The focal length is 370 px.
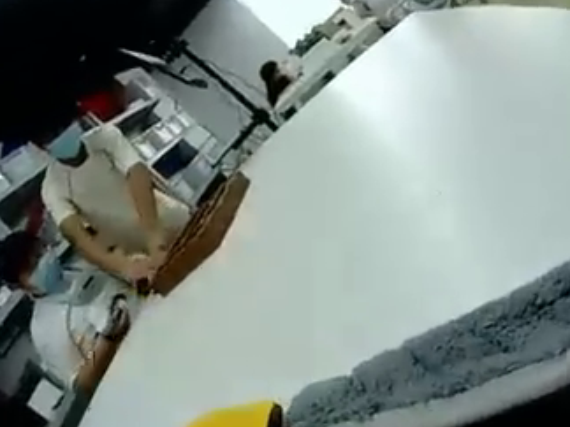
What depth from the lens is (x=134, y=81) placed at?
4.42m

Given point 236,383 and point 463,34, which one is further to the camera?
point 463,34

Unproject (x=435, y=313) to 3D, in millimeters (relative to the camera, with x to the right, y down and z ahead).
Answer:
(90, 59, 204)

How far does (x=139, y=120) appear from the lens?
421.0 centimetres

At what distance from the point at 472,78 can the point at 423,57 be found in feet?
0.94

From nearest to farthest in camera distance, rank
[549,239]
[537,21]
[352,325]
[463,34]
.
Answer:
[549,239]
[352,325]
[537,21]
[463,34]

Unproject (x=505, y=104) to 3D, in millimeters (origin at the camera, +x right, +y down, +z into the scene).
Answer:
(211, -109, 302)

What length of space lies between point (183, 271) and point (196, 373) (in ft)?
1.64

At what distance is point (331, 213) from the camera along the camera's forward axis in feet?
1.47

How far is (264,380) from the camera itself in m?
0.29

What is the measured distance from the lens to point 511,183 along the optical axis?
0.747 feet

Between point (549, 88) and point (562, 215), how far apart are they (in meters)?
0.16

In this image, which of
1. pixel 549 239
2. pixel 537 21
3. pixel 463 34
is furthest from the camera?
pixel 463 34

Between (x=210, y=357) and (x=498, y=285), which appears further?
(x=210, y=357)

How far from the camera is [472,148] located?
0.985 feet

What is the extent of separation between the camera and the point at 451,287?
209 mm

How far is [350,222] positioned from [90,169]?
5.213 ft

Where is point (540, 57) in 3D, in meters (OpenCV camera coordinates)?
(0.272, -0.174, 0.302)

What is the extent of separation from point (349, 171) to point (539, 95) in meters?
0.29

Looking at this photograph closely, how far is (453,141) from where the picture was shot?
33.9 centimetres

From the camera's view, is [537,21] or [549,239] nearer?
[549,239]

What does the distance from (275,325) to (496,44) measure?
46.4cm

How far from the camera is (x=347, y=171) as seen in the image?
1.688 feet
